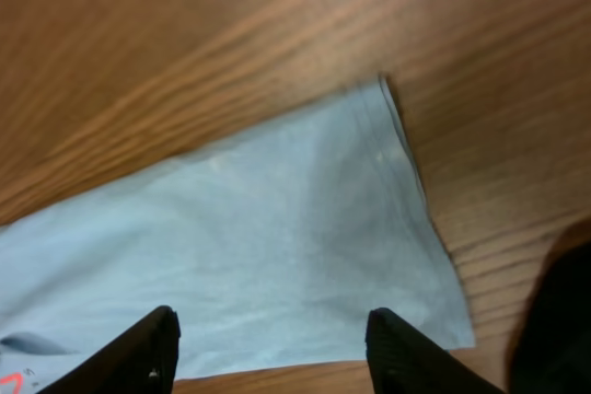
Right now, the cloth at (x=266, y=234) is 12.9 centimetres from the gripper tips.
